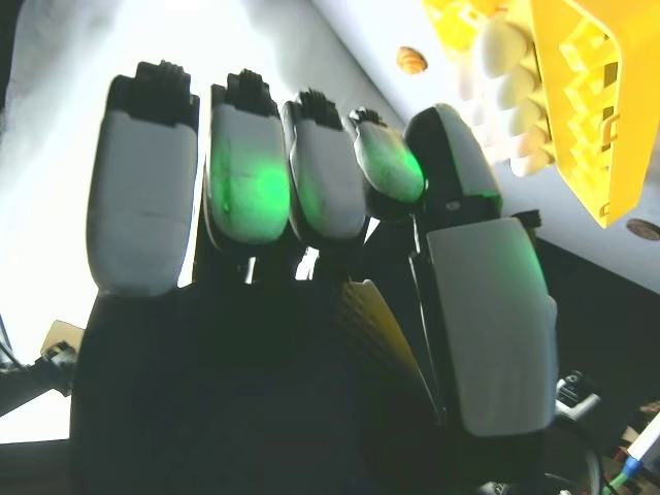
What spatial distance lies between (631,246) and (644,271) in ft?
0.303

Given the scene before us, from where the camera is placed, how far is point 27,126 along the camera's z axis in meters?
0.316

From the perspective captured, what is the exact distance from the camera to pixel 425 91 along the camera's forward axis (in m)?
0.457

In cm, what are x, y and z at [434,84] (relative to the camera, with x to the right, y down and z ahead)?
(13.4, -22.9, 42.5)

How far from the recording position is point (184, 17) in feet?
1.165

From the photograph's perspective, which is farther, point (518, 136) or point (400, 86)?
point (400, 86)

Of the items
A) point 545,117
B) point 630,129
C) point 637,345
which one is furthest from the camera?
point 637,345

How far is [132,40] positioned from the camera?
1.103 feet

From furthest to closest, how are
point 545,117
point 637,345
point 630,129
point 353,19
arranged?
1. point 637,345
2. point 353,19
3. point 545,117
4. point 630,129

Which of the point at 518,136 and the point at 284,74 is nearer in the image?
the point at 518,136

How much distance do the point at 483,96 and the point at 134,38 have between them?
365 mm

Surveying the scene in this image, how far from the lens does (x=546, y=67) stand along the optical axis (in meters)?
0.229

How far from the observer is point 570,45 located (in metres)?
0.198

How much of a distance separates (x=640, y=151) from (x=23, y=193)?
582 millimetres

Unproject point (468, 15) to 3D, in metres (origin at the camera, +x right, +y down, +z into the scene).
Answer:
(0.108, -0.192, 0.251)

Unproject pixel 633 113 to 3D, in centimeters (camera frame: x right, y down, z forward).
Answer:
(19.6, -9.3, 20.3)

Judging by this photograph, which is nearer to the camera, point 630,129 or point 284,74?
point 630,129

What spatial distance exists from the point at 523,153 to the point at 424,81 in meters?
0.182

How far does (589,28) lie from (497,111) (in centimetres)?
10.1

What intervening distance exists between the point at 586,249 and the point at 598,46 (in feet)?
1.769

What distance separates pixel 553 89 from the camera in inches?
9.68

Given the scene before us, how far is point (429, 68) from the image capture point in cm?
40.1

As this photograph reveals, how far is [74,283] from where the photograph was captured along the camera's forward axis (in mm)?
404
